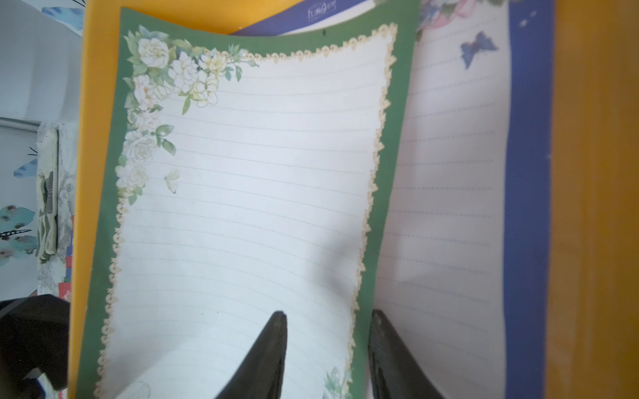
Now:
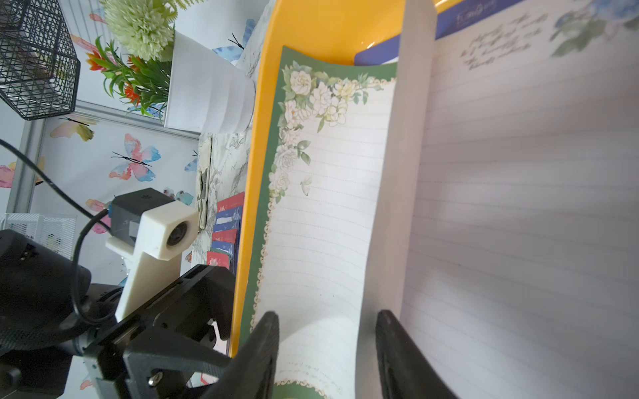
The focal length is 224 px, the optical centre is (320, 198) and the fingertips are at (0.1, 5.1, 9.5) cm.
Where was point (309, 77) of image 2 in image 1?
[165, 46]
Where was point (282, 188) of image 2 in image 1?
[137, 185]
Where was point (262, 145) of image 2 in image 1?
[102, 132]
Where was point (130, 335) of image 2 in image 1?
out of view
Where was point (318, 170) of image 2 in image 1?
[187, 161]
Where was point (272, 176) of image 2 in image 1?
[120, 170]
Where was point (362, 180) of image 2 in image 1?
[246, 172]
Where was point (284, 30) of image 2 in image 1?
out of view
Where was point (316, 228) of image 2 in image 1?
[190, 233]
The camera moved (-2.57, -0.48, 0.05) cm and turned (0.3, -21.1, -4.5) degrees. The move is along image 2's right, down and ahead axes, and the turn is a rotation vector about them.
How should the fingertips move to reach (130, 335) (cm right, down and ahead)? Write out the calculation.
Same point in image 1: out of view, so can't triangulate
Depth: about 14.4 cm
Right of the camera: about -12.3 cm
Down from the camera: about 8.3 cm
From the fingertips = (right, down, depth) - fingertips = (-12.3, 8.3, 14.4) - (0.1, 5.1, 9.5) = (-12.4, 3.2, 4.9) cm
Is that point where the fingertips would close? no
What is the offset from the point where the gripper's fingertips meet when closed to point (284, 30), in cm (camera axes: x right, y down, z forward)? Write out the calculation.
Same point in image 1: out of view, so can't triangulate
Depth: about 14.6 cm
Right of the camera: about -2.4 cm
Down from the camera: about -10.2 cm
From the fingertips = (right, down, depth) - fingertips = (-2.4, -10.2, 14.6) - (0.1, 5.1, 9.5) = (-2.5, -15.3, 5.1) cm
Is that point where the fingertips would close? no
